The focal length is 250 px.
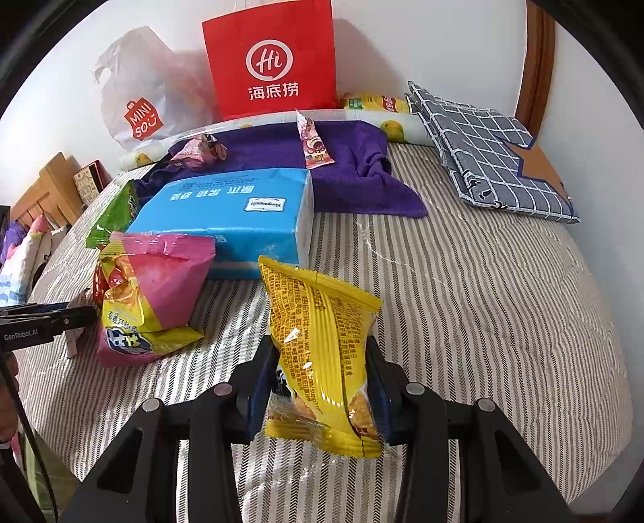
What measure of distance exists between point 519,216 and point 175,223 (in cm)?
39.3

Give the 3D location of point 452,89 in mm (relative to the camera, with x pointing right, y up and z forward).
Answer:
(300, 426, 369)

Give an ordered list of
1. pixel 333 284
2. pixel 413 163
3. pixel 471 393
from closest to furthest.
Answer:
pixel 333 284 → pixel 471 393 → pixel 413 163

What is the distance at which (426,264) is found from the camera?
199 mm

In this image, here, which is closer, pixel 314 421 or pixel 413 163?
pixel 314 421

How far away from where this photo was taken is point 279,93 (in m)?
0.349

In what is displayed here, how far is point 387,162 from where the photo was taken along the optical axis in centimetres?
25.3

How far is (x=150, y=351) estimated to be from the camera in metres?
0.136

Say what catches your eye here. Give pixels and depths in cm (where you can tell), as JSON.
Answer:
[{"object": "red paper bag", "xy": [274, 60]}, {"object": "white plastic bag", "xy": [137, 89]}, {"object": "pink-and-yellow bag", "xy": [157, 294], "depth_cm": 13.0}, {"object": "yellow snack packet", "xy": [322, 354], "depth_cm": 8.8}, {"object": "purple towel", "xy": [362, 177]}, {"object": "blue tissue pack", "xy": [226, 217], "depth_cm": 15.7}]

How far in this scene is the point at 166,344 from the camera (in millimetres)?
136

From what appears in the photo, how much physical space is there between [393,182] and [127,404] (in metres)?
0.308

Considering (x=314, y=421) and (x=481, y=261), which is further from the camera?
(x=481, y=261)

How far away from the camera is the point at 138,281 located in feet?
0.417

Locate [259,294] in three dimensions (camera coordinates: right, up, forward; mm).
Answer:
(-46, -12, 187)

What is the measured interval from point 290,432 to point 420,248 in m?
0.184

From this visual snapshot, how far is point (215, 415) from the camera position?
0.064 meters

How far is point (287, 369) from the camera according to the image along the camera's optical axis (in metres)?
0.091

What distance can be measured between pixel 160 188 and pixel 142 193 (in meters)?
0.035
